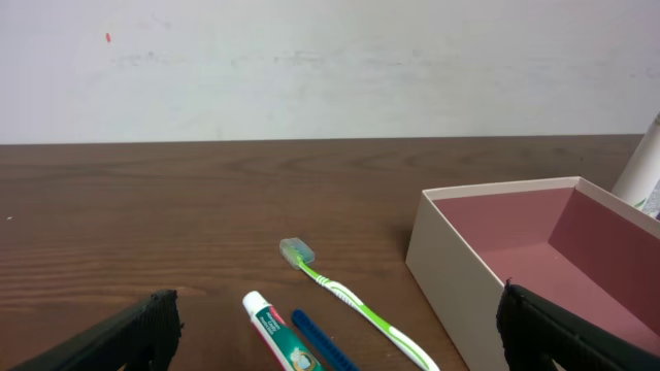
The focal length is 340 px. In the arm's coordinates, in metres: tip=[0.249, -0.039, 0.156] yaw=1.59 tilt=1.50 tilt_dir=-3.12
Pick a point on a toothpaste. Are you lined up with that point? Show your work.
Toothpaste: at (281, 332)
Spot straight below the gripper: below the image
Gap right in the image ≈ -0.027 m
Gap up in the image ≈ 0.098 m
Image right, in the arm's axes = (cos(yaw), sin(yaw)) = (cos(1.59), sin(1.59)) = (-0.019, 1.000)
Image up, in the arm's axes = (-sin(yaw), cos(yaw)) = (-1.000, -0.019)
Move = gap right * image right + gap up * image up = -0.027 * (-0.019, 1.000) + 0.098 * (-1.000, -0.019) = (-0.097, -0.029) m
Goal = tip + move = (0.249, -0.039) + (-0.097, -0.029) = (0.152, -0.068) m
Distance to move = sqrt((-0.097)^2 + (-0.029)^2) = 0.101 m
Lined up (within 0.02 m)? 0.101 >= 0.02, so no
